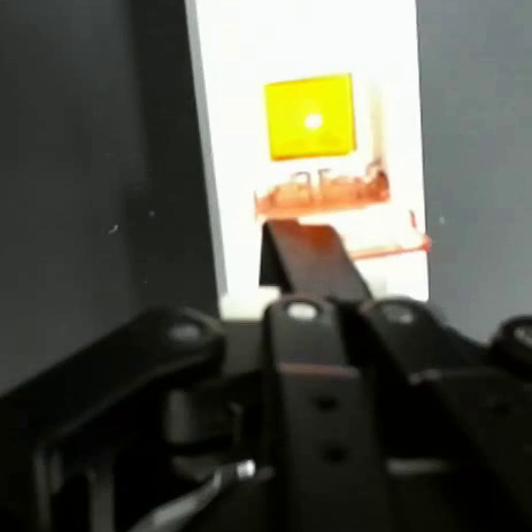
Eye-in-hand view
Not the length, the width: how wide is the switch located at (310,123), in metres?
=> ~0.020 metres
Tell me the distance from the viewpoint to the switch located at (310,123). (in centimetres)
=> ~19.7 centimetres
